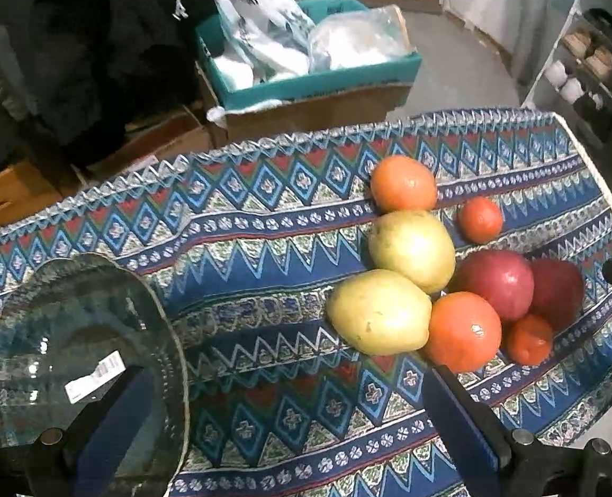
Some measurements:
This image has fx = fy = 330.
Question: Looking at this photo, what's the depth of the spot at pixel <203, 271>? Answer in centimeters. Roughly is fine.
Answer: Approximately 25 centimeters

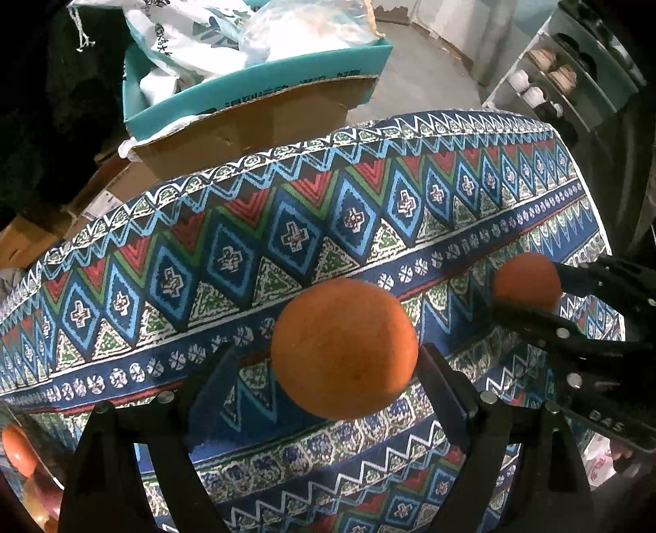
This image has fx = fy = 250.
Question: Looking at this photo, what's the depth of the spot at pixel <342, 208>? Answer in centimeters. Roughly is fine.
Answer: Approximately 13 centimeters

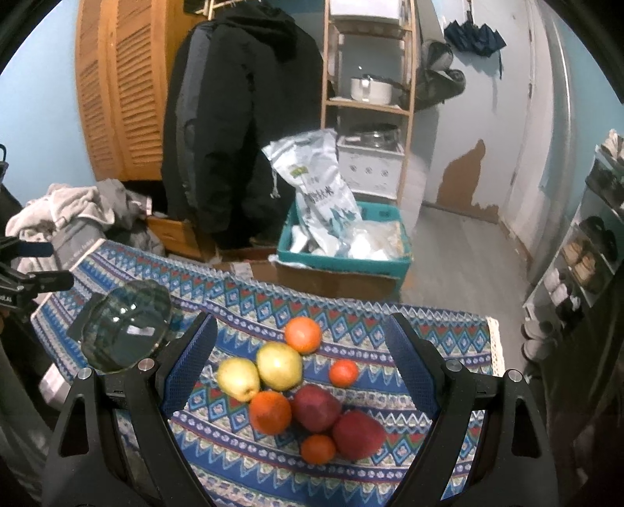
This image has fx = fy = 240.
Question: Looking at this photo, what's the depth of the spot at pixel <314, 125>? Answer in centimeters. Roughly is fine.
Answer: Approximately 73 centimeters

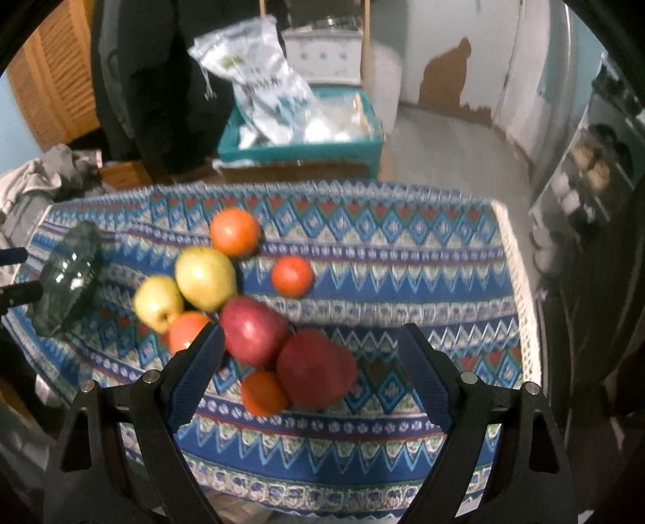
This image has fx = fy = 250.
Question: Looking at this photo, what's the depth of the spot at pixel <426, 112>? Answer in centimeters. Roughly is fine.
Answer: Approximately 126 centimeters

